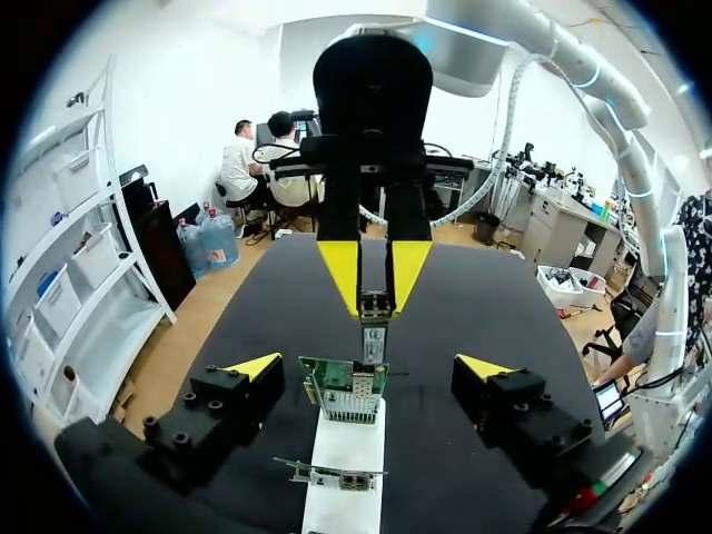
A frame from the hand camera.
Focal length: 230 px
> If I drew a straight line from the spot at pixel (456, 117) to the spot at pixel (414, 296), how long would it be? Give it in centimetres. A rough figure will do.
Going straight from the spot at pixel (456, 117) to the spot at pixel (414, 296) covers 264 centimetres.
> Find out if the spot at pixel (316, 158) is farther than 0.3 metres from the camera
nope
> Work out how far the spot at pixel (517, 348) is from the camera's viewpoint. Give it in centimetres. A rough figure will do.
The spot at pixel (517, 348) has a depth from the camera of 33 centimetres.
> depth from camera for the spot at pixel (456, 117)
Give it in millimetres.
From the lens, the spot at pixel (456, 117) is about 2108 millimetres away.
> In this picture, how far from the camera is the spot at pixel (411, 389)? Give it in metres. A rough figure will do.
Seen from the camera, the spot at pixel (411, 389) lies at a depth of 0.28 metres.
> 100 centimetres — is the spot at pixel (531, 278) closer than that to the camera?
yep
